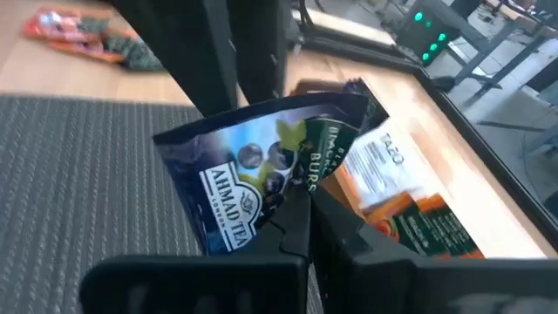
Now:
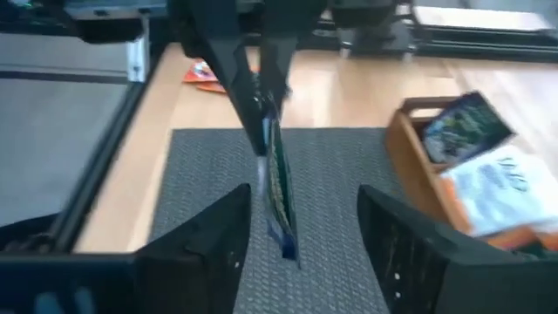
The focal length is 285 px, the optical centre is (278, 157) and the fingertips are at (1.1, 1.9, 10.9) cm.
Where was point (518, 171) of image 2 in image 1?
[393, 146]
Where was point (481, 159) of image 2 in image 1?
[366, 137]
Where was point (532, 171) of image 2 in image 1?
[405, 146]
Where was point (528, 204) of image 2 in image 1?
[404, 174]
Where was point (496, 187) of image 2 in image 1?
[379, 161]
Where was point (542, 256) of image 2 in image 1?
[417, 217]
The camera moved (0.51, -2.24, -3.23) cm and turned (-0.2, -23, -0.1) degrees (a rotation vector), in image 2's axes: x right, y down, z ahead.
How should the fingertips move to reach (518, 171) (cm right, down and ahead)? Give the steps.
In image 1: (393, 146)
Lens distortion: small
With the camera's turn undone = (393, 146) rotated by (0.2, 23, 0.1) degrees = (563, 142)
Parallax in x = 563 - 518 = 45 px
Pixels from centre = 563 - 278 = 285 px
Depth = (focal length * move right - pixels from centre * move ahead) / parallax = (285 * 0.51 - 285 * (-3.23)) / 45 = (145.35 - (-920.55)) / 45 = 1065.9 / 45 = 23.7 cm
Right of the camera: about 20.3 cm
Down from the camera: about 1.2 cm
Offset = (right, down, depth) - fingertips = (20.3, 1.2, 23.7) - (1.1, 1.9, 10.9) = (19.2, -0.7, 12.8) cm
Between the fingers? no
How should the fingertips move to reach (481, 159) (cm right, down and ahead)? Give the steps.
In image 1: (366, 137)
Lens distortion: small, but there's too little parallax to triangulate reliably
Depth by eye: about 25.9 cm
Right of the camera: about 18.8 cm
Down from the camera: about 0.2 cm
Offset = (right, down, depth) - fingertips = (18.8, 0.2, 25.9) - (1.1, 1.9, 10.9) = (17.7, -1.7, 15.0) cm
Between the fingers? no
